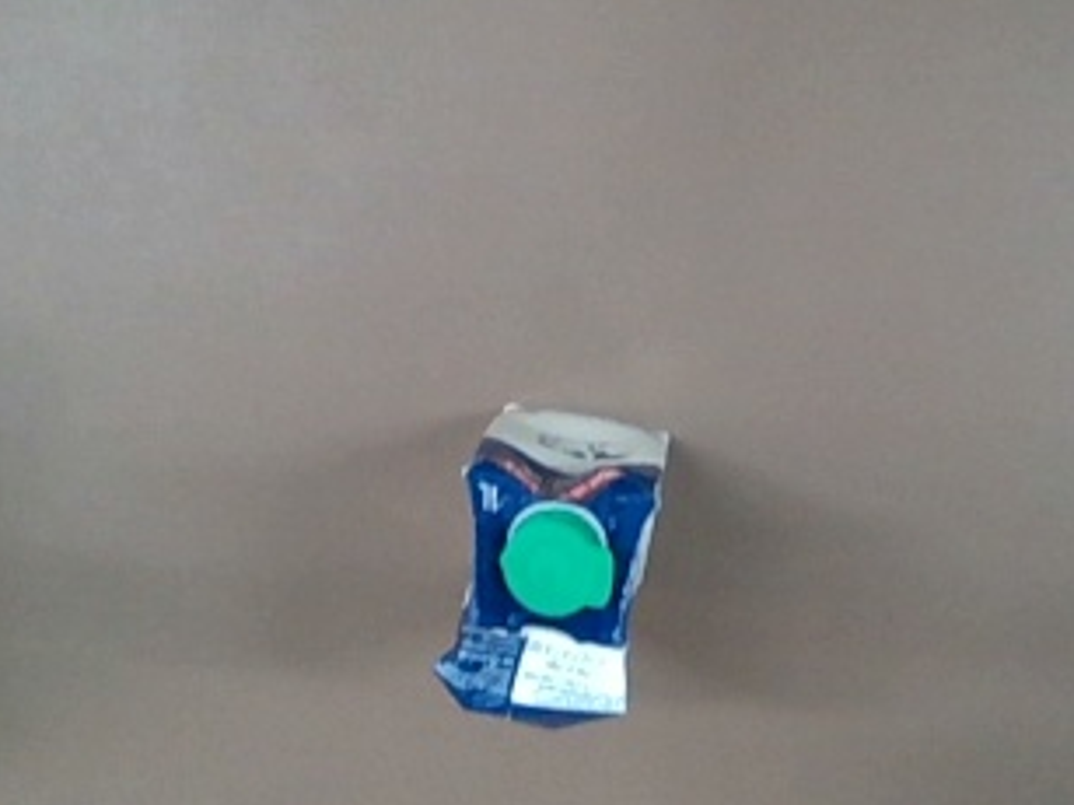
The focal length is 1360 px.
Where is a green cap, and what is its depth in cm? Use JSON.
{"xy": [557, 561], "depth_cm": 42.0}
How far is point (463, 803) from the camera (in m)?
0.622
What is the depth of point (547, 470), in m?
0.471
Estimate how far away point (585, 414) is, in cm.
60.9
